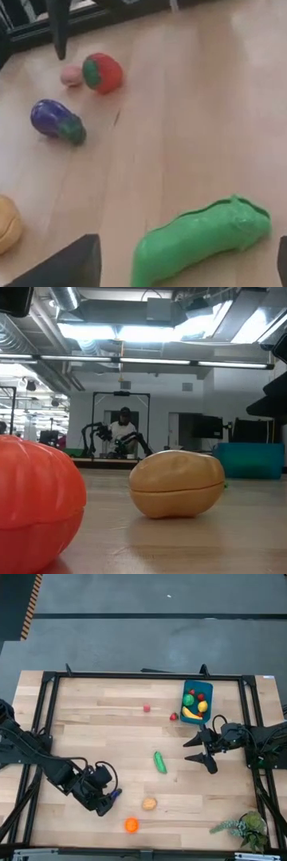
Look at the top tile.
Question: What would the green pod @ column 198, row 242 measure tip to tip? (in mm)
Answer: About 91 millimeters.

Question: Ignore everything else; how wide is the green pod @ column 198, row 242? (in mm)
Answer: About 31 millimeters.

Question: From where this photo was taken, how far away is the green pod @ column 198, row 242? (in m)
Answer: About 0.224 meters.

